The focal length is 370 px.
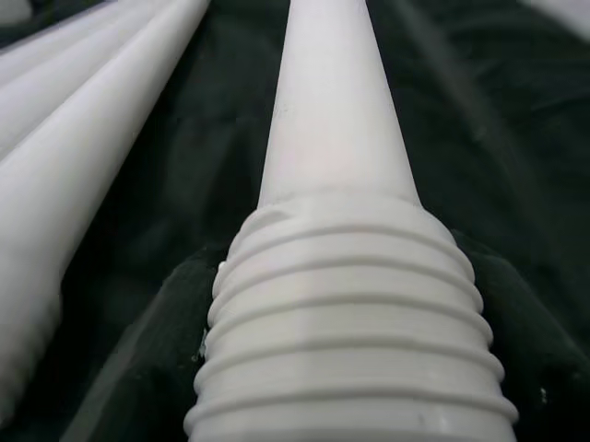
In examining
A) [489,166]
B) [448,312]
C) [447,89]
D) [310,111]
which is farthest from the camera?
[447,89]

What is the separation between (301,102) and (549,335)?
0.08 metres

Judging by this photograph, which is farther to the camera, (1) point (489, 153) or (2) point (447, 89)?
(2) point (447, 89)

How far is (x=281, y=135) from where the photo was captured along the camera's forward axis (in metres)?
0.10

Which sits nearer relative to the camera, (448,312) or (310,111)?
(448,312)

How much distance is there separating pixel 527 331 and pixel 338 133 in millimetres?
54

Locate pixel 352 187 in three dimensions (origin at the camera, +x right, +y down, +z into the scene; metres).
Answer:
(0.011, -0.005, 0.073)

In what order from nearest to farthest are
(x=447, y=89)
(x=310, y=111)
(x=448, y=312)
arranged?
1. (x=448, y=312)
2. (x=310, y=111)
3. (x=447, y=89)

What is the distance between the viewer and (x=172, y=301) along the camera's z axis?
0.213 feet

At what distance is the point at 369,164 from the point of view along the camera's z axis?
79 millimetres

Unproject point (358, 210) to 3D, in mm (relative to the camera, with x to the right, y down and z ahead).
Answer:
(10, -1, 62)

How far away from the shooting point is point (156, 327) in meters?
0.06

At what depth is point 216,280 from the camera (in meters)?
0.07

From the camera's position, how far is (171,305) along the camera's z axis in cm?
6.4

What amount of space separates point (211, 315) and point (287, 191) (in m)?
0.03

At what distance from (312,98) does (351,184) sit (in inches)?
1.53

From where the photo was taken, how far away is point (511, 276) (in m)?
0.07

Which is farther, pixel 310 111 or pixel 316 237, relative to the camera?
pixel 310 111

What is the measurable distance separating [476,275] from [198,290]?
52 mm

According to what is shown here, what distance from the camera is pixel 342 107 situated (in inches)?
3.78

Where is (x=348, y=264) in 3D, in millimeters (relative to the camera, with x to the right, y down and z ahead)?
(8, 7, 56)

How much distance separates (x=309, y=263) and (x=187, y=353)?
25 millimetres

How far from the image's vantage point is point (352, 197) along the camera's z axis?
6.5cm
